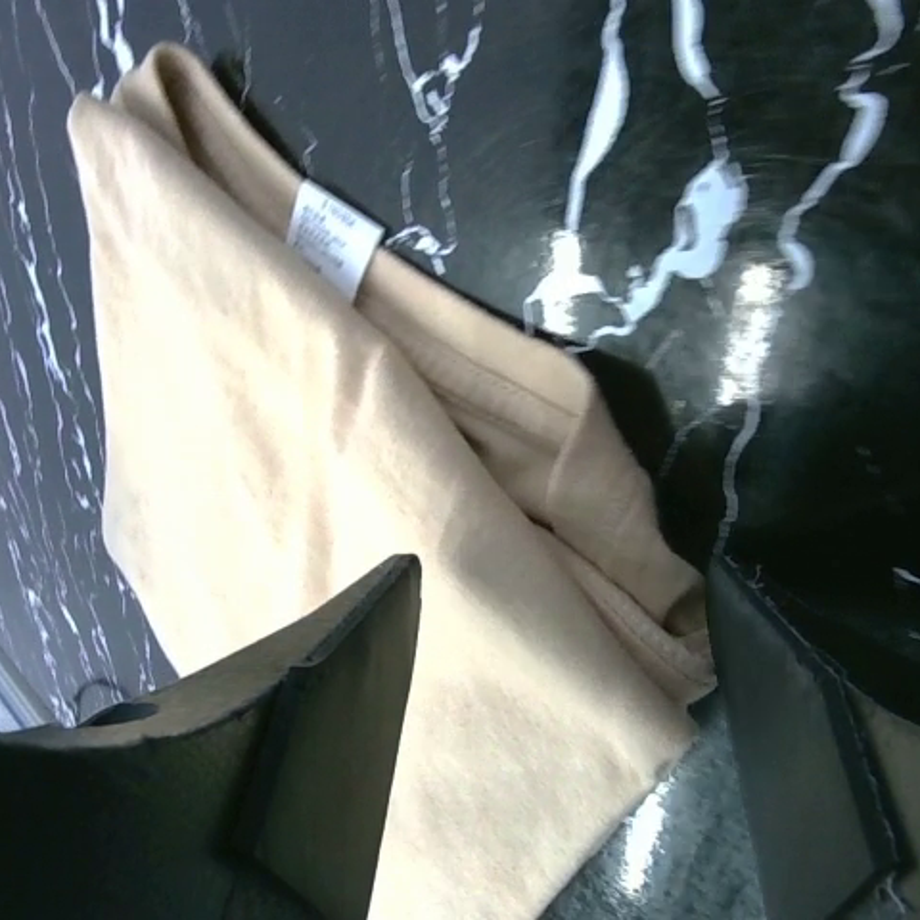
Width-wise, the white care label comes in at 2 centimeters.
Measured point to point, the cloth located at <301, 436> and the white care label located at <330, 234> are 5 centimeters apart.
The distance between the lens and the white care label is 19 centimeters.
